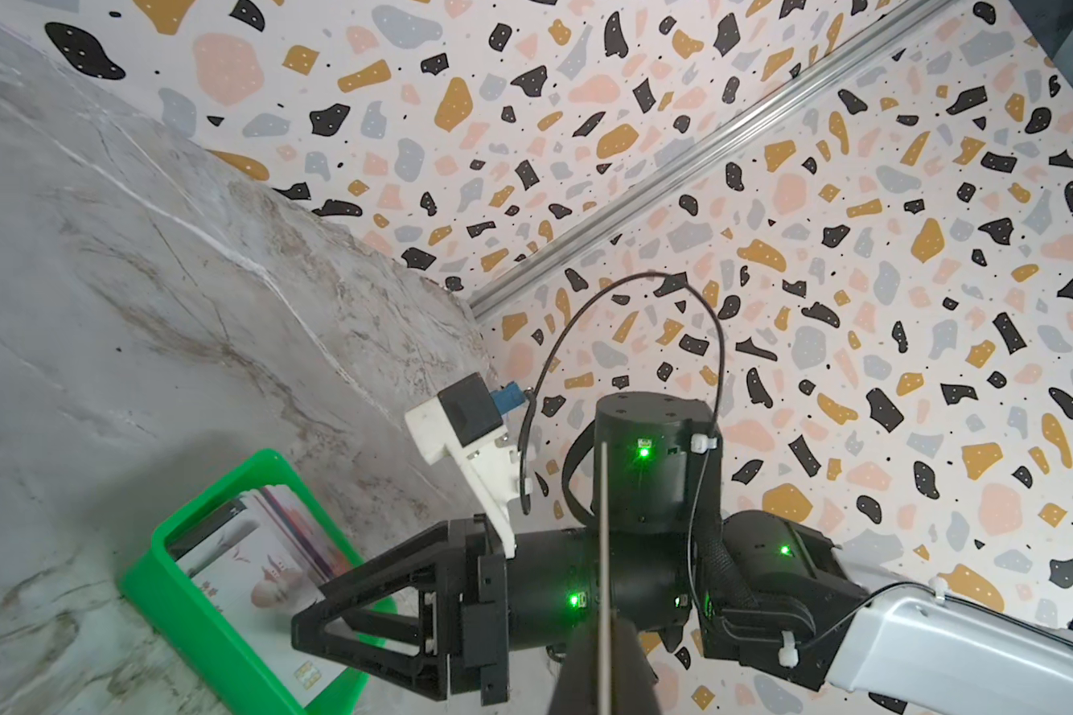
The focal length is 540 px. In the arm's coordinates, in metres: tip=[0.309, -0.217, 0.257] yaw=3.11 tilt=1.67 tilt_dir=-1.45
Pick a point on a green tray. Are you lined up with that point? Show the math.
Green tray: pixel (162, 592)
Where the gripper would land if lowered vertically: below the picture
Offset right in the picture ≈ -0.028 m
Offset up in the picture ≈ 0.136 m
Picture right, in the arm's axes = (cos(yaw), sin(yaw)) = (cos(3.11), sin(3.11)) = (-1.000, 0.032)
Picture up, in the arm's axes = (-sin(yaw), cos(yaw)) = (-0.032, -1.000)
Move = offset right × picture right + offset up × picture up = -0.028 × (-1.000, 0.032) + 0.136 × (-0.032, -1.000) = (0.024, -0.137) m
Target = tip + move = (0.309, -0.217) + (0.024, -0.137) = (0.333, -0.354) m
Length of the move = √(0.024² + (-0.137)²) = 0.139 m
Lined up (within 0.02 m)? 0.139 ≥ 0.02, so no
